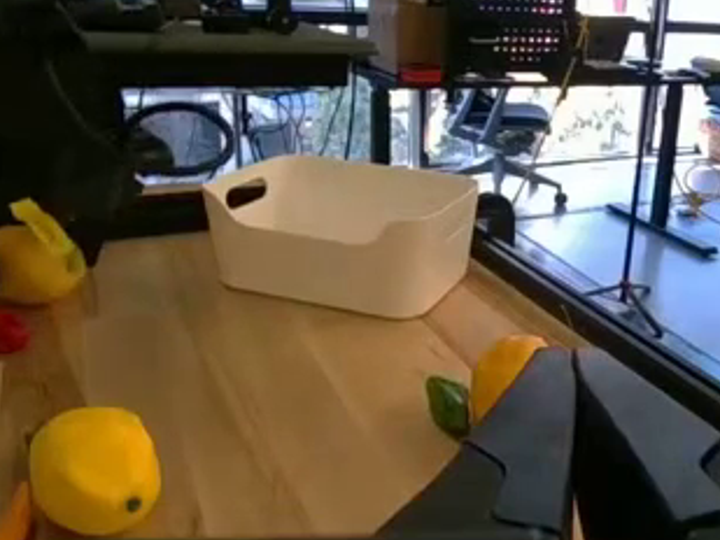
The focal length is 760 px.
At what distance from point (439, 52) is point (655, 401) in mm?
2449

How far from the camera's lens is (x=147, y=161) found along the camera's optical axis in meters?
0.58

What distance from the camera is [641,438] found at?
7.2 cm

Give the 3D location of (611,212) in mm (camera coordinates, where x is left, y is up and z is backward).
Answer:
(-1288, 292, -3709)

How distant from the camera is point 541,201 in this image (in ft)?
12.75

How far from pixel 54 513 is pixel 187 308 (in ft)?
0.83

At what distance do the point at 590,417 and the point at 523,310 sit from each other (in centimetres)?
50.7

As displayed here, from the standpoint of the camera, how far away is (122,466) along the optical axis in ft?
1.16

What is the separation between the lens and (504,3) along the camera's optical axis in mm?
2335

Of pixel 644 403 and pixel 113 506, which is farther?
pixel 113 506

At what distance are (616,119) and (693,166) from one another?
0.64 metres

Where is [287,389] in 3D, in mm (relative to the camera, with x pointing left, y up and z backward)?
(41, -73, -477)

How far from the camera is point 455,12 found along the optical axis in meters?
2.31

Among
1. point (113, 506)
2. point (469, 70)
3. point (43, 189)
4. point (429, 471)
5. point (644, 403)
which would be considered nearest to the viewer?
point (644, 403)

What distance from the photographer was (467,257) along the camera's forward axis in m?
0.63

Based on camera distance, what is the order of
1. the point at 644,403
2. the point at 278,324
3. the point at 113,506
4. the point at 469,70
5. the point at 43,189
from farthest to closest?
the point at 469,70, the point at 278,324, the point at 43,189, the point at 113,506, the point at 644,403

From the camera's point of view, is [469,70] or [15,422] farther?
[469,70]

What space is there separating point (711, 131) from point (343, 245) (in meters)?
4.49

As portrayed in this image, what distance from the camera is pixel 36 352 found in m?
0.53

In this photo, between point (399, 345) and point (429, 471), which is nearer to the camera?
point (429, 471)

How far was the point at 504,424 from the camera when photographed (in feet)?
0.25

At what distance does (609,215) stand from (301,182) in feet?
10.65

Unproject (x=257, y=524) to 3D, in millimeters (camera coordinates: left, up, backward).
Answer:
(45, -116, -362)
